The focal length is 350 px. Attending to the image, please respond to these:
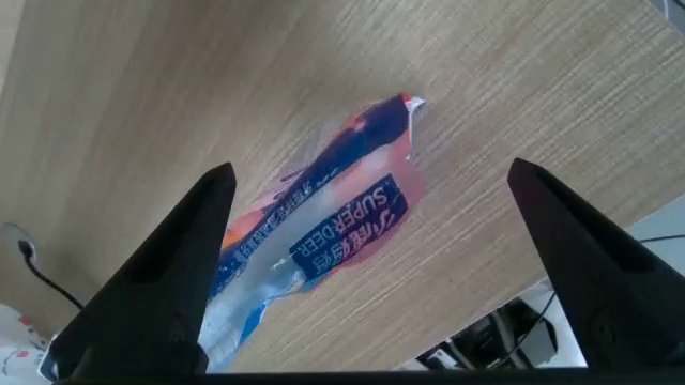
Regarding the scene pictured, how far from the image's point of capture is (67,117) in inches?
14.74

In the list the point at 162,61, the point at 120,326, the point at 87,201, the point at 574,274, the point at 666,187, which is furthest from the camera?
the point at 87,201

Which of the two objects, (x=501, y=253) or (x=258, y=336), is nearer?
(x=501, y=253)

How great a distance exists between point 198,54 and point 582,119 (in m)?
0.304

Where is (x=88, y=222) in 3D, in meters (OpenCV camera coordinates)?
(-0.296, 0.038, 0.407)

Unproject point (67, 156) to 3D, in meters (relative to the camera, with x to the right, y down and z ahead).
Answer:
(-0.307, -0.038, 0.390)

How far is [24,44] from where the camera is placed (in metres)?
0.329

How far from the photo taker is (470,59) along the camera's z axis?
0.810 ft

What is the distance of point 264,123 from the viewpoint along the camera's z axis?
0.990 feet

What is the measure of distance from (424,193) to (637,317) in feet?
0.700

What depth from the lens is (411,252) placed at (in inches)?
11.52

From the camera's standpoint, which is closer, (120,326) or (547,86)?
(120,326)

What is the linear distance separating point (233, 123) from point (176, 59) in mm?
79

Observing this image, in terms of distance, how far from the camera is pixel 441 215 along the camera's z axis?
278 mm

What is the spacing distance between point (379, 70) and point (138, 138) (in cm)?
25.0

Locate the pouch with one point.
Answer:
[320, 241]

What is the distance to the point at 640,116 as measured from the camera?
0.221 meters

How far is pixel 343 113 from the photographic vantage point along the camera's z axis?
0.911 feet
